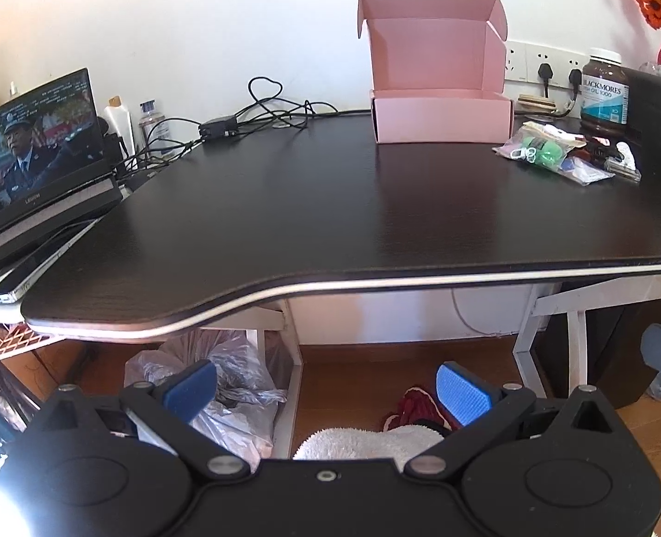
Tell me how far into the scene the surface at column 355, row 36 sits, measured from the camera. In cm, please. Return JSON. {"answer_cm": 57.6}
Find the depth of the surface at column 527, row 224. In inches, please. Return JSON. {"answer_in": 8.4}
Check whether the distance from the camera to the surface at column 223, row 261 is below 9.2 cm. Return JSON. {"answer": false}
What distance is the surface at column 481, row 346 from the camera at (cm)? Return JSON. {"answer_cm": 99.9}
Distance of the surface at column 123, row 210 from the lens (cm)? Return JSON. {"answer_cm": 36.2}
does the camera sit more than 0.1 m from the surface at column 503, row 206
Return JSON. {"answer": true}
